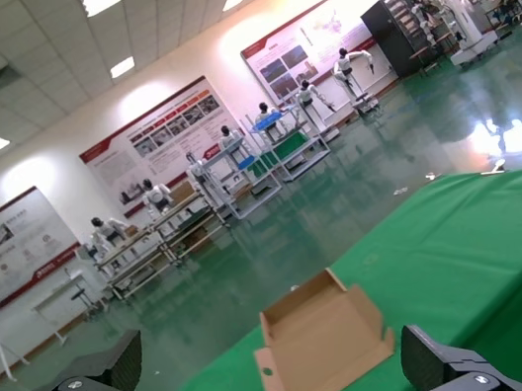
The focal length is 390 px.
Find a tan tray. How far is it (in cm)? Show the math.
Pixel: (325, 349)
Edges: (261, 378), (372, 301)
Size in the image = √((372 − 261)² + (378 − 301)²) = 135 px
True size ≈ 29.7 cm
Depth = focal length × true size / size in the image = 390 × 29.7 / 135 = 85.8 cm
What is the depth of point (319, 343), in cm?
88.0
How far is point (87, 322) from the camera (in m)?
7.237
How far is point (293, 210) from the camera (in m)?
5.730
